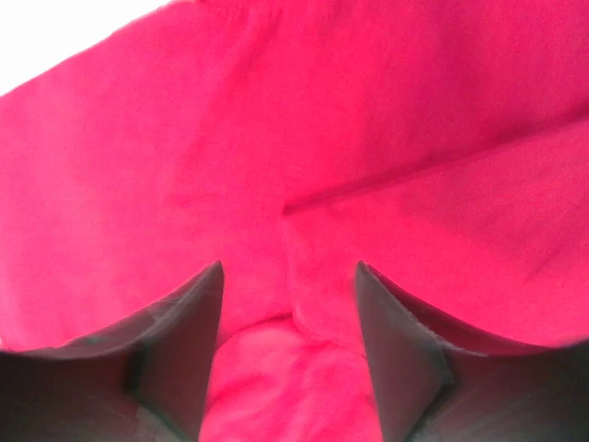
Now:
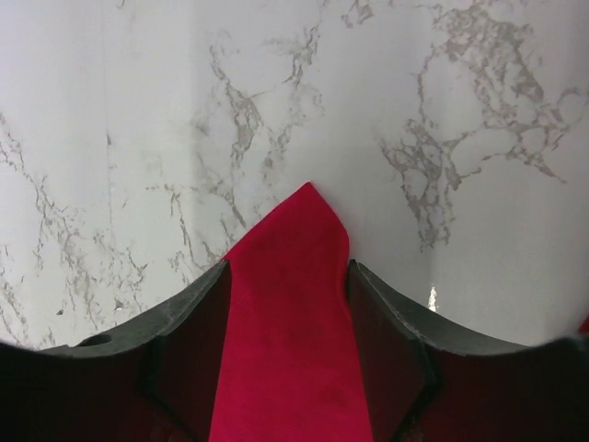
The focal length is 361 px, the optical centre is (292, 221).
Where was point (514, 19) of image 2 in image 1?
out of view
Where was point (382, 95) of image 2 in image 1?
out of view
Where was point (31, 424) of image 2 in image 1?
on the gripper
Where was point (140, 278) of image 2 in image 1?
out of view
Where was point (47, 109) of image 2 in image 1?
out of view
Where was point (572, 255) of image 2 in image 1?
out of view
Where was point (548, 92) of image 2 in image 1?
out of view
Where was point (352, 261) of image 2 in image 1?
moved
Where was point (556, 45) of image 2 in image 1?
out of view
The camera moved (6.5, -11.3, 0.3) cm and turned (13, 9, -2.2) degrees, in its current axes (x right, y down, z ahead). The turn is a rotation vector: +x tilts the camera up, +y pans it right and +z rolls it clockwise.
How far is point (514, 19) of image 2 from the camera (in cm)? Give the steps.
Same point in image 1: out of view, so can't triangulate
Depth by eye ~ 13.3 cm
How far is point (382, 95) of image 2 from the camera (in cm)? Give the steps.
Same point in image 1: out of view, so can't triangulate
Depth by eye ~ 14.5 cm
